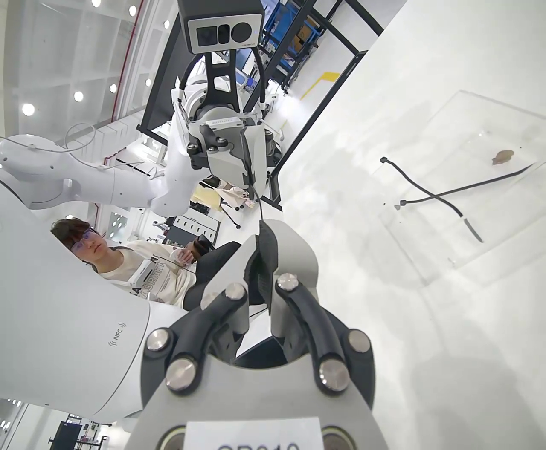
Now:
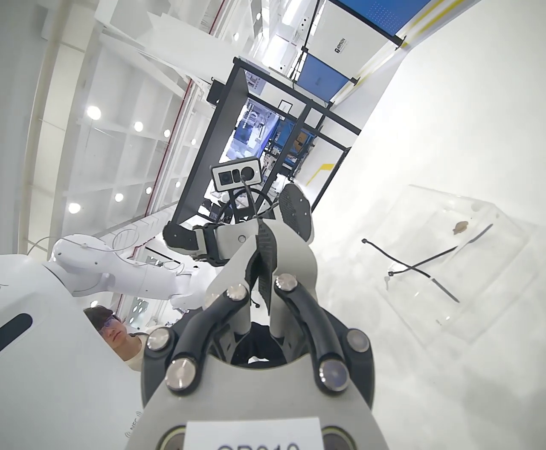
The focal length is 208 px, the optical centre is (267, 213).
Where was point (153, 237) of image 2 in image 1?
[124, 148]
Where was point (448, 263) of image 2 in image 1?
[480, 197]
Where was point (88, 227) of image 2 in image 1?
[48, 133]
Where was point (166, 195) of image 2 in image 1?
[135, 95]
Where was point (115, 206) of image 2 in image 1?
[75, 108]
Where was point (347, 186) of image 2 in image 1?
[360, 94]
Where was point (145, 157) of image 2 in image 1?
[105, 43]
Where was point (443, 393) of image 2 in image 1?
[444, 329]
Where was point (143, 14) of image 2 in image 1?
out of view
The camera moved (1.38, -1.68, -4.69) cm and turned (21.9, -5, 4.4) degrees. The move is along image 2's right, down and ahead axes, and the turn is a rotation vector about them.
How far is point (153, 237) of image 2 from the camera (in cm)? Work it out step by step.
Same point in image 1: (124, 148)
Lens distortion: small
With the camera's turn undone = (124, 148) rotated by (-21.9, 5, -4.4) degrees = (152, 240)
Shift in y = 240 − 237 = 3 px, too small to triangulate
Depth ≈ 434.5 cm
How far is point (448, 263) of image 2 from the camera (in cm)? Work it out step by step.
Same point in image 1: (480, 197)
Lens distortion: too large to triangulate
Depth ≈ 18.0 cm
